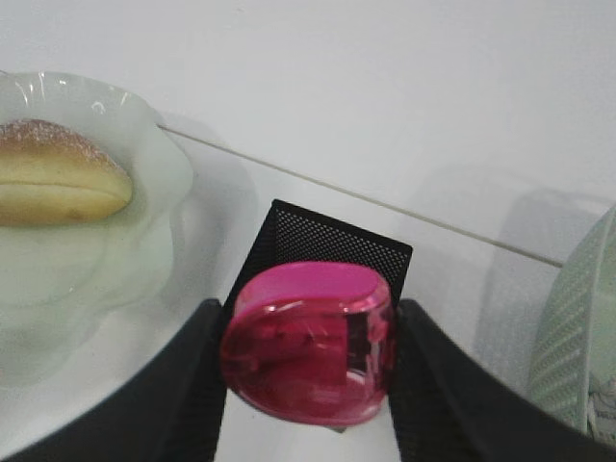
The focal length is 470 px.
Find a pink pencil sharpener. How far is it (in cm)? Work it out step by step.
Pixel: (306, 350)
Opposite edges: (221, 344), (393, 344)
Apparent span = 393 - 221 = 172 px
Real span ≈ 3.8 cm
Distance from the camera = focal length * real span / apparent span = 470 * 3.8 / 172 = 10.4 cm
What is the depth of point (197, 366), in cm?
8.6
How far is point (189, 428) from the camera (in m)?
0.078
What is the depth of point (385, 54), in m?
0.450
